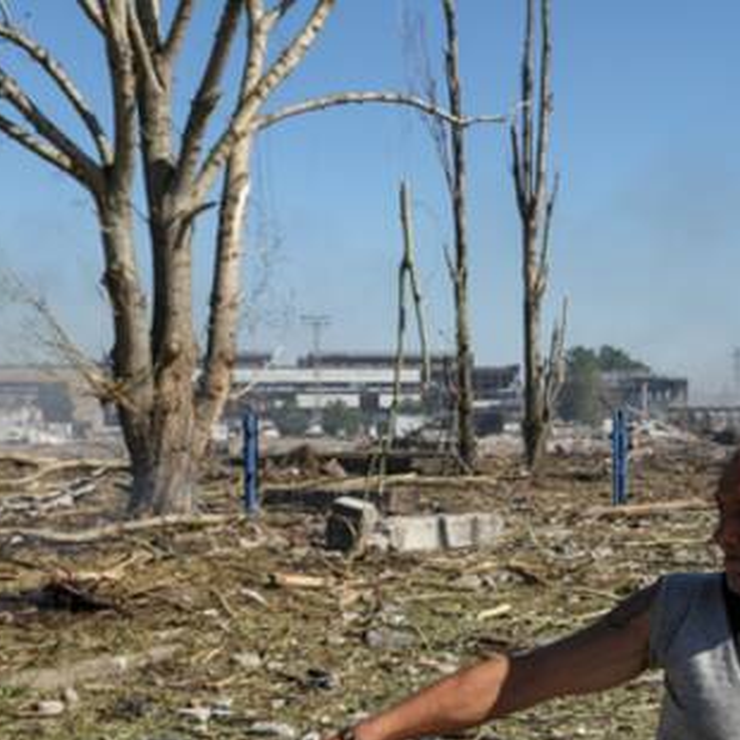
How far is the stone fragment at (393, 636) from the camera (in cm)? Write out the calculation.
Edges: (364, 634), (415, 641)
Real span ≈ 32.4 cm
Span in pixels = √((415 − 364)² + (641 − 634)²) = 51 px
Focal length ≈ 1410 px
Distance = focal length × real span ÷ span in pixels = 1410 × 32.4 ÷ 51 = 895.8 cm
